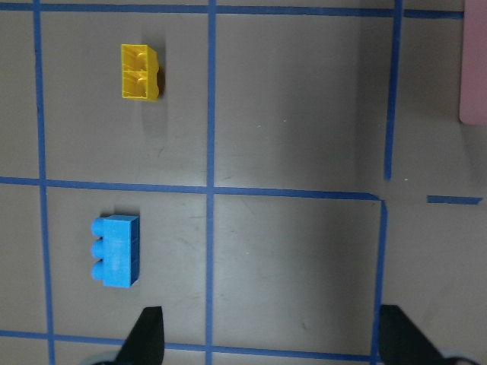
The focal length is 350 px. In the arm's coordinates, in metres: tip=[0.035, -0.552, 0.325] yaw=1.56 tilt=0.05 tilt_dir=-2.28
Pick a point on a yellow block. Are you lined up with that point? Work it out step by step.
Yellow block: pixel (139, 57)
Spot straight below the gripper: (266, 206)
Gap right in the picture ≈ -0.156 m
Gap up in the picture ≈ 0.197 m
Picture right, in the arm's axes = (cos(yaw), sin(yaw)) = (cos(1.56), sin(1.56)) = (0.011, 1.000)
Picture up, in the arm's axes = (-sin(yaw), cos(yaw)) = (-1.000, 0.011)
Move = gap right * picture right + gap up * picture up = -0.156 * (0.011, 1.000) + 0.197 * (-1.000, 0.011) = (-0.199, -0.154) m
Goal = tip + move = (0.035, -0.552) + (-0.199, -0.154) = (-0.164, -0.706) m
Length of the move = sqrt((-0.199)^2 + (-0.154)^2) = 0.252 m
Lined up (within 0.02 m)? 0.252 >= 0.02, so no
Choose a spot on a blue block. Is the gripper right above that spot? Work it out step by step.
Blue block: pixel (116, 250)
Spot straight below the gripper: (266, 206)
Gap right in the picture ≈ -0.202 m
Gap up in the picture ≈ -0.052 m
Picture right, in the arm's axes = (cos(yaw), sin(yaw)) = (cos(1.56), sin(1.56)) = (0.011, 1.000)
Picture up, in the arm's axes = (-sin(yaw), cos(yaw)) = (-1.000, 0.011)
Move = gap right * picture right + gap up * picture up = -0.202 * (0.011, 1.000) + (-0.052) * (-1.000, 0.011) = (0.050, -0.203) m
Goal = tip + move = (0.035, -0.552) + (0.050, -0.203) = (0.085, -0.755) m
Length of the move = sqrt(0.050^2 + (-0.203)^2) = 0.209 m
Lined up (within 0.02 m)? 0.209 >= 0.02, so no
